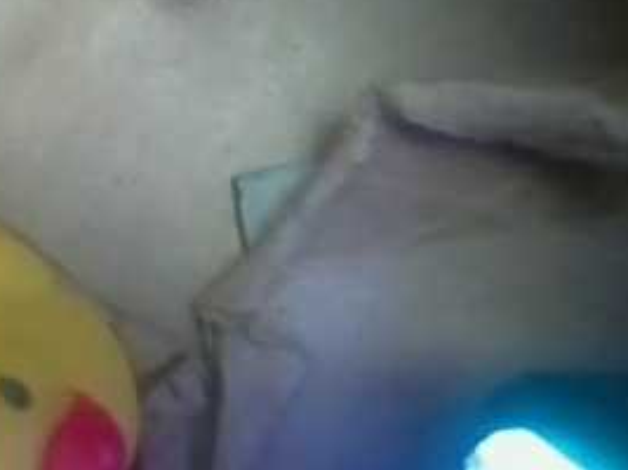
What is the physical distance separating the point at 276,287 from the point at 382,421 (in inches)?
0.74

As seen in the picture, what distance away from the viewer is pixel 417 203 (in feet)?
0.285

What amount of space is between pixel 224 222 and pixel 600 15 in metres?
0.049

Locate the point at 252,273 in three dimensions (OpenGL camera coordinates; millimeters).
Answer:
(-6, -4, -85)

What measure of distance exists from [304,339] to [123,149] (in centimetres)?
2.9

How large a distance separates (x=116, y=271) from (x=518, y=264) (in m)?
0.044

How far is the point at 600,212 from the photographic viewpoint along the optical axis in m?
0.093

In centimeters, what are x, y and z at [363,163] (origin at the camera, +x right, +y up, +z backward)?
(0.5, 0.7, -8.0)

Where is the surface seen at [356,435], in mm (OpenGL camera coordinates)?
(5, -22, -90)

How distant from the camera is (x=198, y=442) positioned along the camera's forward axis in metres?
0.085

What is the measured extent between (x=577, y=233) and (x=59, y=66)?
0.197ft

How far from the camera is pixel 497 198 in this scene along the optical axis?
0.089 metres

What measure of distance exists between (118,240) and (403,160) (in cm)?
3.2

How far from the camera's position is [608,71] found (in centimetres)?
9.6

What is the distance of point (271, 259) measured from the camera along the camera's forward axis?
3.35 inches

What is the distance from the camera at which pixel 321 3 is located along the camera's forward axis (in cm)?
8.9

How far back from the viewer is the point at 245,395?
86 mm

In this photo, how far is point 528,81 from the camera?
0.094m
